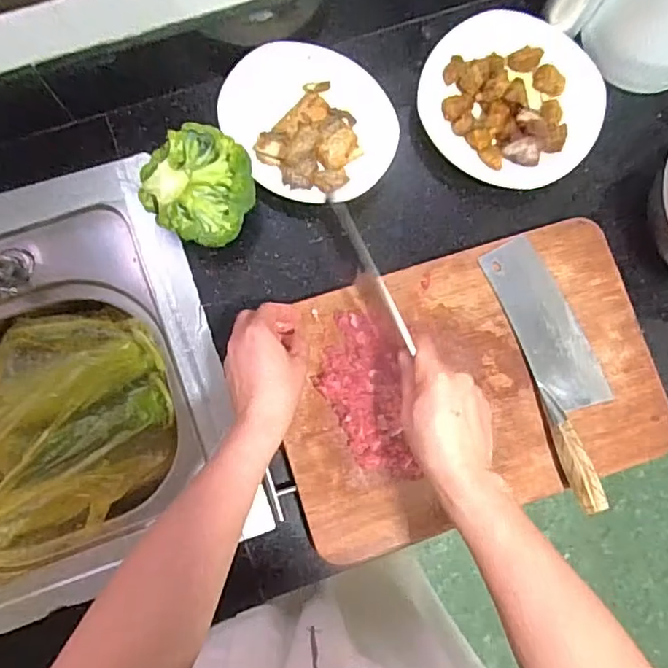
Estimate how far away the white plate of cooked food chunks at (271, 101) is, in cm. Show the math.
Edges: (217, 122), (399, 123)
Physical size ≈ 19.9 cm
Apparent size = sqrt((399 - 217)^2 + (123 - 122)^2) = 182 px
Focal length ≈ 580 px
Distance = focal length * physical size / apparent size = 580 * 19.9 / 182 = 63.4 cm
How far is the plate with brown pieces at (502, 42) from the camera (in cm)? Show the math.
Edges: (416, 100), (606, 100)
Physical size ≈ 21.1 cm
Apparent size = 606 - 416 = 190 px
Distance = focal length * physical size / apparent size = 580 * 21.1 / 190 = 64.4 cm
